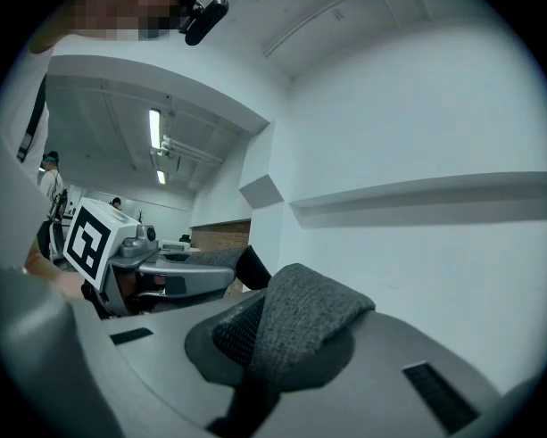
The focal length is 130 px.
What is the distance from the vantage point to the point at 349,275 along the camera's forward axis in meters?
0.649

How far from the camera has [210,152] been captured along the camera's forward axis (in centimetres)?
292.4

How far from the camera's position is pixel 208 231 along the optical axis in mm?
3101

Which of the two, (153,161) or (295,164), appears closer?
(295,164)

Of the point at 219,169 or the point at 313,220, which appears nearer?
the point at 313,220

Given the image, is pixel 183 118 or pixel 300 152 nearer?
pixel 300 152

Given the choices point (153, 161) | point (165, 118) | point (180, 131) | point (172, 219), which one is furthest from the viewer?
point (172, 219)

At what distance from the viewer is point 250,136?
1917 millimetres

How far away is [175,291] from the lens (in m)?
0.104

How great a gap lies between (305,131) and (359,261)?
3.130 ft

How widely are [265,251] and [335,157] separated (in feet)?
2.453

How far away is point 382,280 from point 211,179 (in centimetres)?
391.2

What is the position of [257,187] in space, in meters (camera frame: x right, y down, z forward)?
(-0.117, -0.228, 0.970)

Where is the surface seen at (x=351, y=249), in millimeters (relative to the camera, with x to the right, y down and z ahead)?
(428, 165, 676)

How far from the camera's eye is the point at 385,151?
476mm

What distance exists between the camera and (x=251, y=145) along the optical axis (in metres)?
1.166

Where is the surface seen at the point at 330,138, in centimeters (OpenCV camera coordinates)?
(35.0, -49.4, 73.0)

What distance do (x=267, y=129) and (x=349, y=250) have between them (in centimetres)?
106.6

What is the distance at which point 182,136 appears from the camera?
2.546 m

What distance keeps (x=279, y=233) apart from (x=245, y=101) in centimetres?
103.8

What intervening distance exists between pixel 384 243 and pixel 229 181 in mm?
2110

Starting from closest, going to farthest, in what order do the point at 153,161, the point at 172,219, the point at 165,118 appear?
the point at 165,118 < the point at 153,161 < the point at 172,219

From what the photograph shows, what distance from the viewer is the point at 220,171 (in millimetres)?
2745
